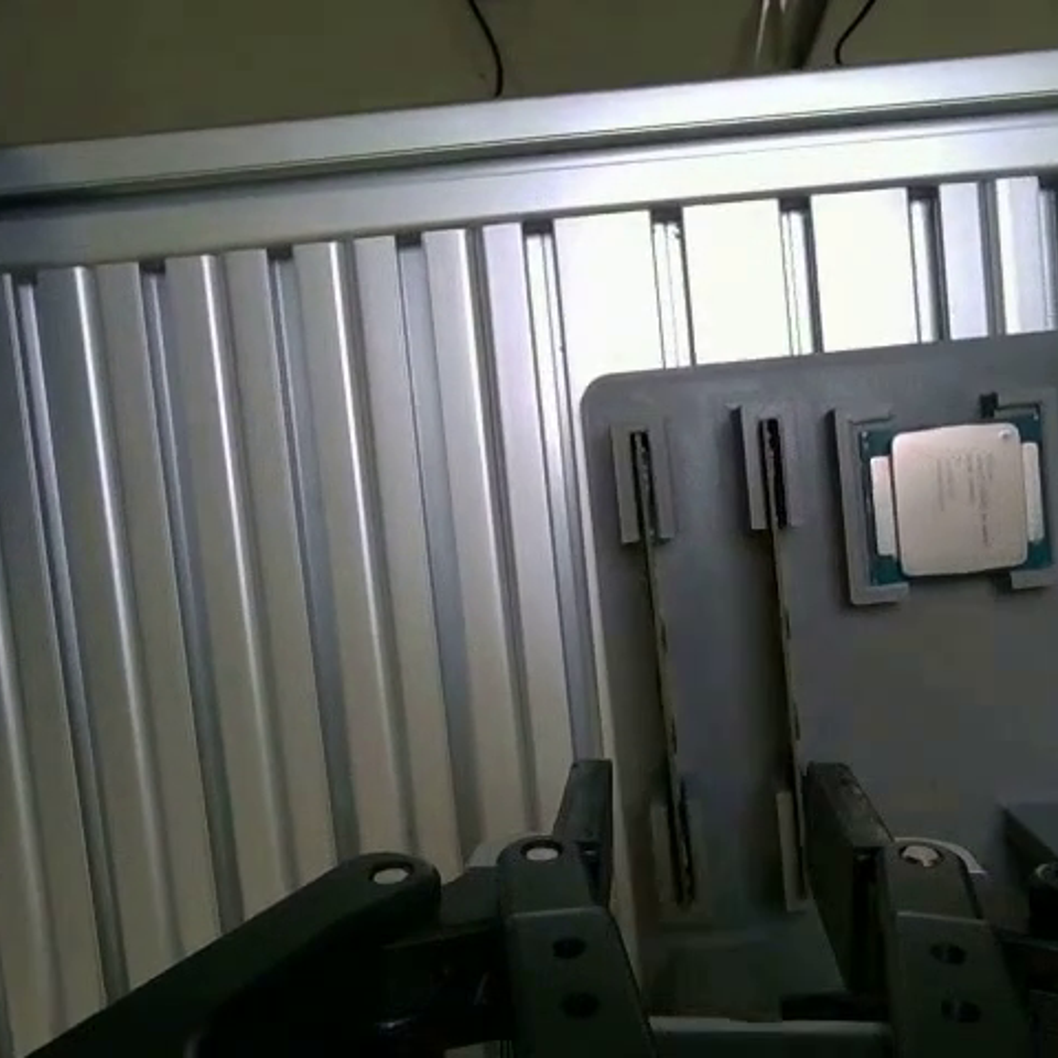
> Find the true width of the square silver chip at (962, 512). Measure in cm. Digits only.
3.7
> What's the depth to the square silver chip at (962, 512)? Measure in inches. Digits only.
9.8
